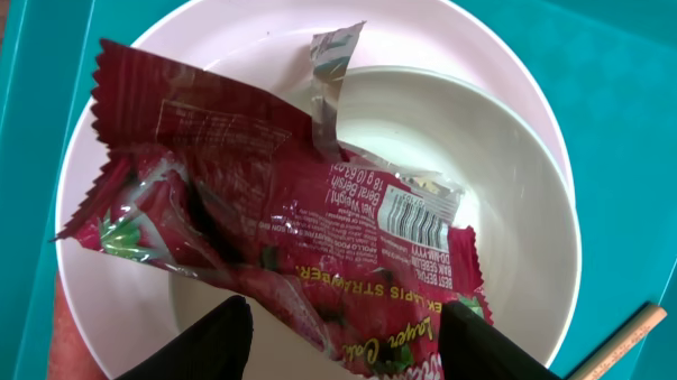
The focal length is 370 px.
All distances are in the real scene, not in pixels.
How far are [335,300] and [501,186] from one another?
2.84 inches

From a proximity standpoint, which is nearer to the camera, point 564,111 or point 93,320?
point 93,320

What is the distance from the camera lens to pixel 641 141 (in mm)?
158

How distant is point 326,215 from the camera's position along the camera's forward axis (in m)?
0.108

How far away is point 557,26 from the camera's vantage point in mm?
147

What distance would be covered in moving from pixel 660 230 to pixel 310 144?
0.566ft

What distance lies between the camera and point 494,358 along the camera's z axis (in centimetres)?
6.4

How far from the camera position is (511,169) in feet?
0.391

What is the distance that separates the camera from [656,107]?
156 millimetres

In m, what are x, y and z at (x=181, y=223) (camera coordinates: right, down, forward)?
(-0.035, 0.008, 0.082)

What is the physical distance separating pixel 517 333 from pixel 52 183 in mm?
180

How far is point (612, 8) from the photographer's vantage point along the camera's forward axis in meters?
0.144

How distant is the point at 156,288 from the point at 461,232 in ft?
0.396

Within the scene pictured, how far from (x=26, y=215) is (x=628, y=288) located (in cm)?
25.9

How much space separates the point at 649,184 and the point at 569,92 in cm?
5.9

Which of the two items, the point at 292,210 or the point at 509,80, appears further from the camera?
the point at 509,80

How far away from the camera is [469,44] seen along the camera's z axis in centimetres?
12.9

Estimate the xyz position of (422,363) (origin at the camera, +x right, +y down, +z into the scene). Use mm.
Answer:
(24, 50, 105)

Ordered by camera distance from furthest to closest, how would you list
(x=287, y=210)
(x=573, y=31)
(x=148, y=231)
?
(x=573, y=31), (x=287, y=210), (x=148, y=231)

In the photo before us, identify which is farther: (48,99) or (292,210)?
(48,99)

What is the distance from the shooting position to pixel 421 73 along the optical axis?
0.096m

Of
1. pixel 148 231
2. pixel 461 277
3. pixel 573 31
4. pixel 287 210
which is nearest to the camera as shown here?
pixel 148 231

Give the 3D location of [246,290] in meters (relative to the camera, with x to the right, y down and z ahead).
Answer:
(-0.022, 0.024, 0.089)
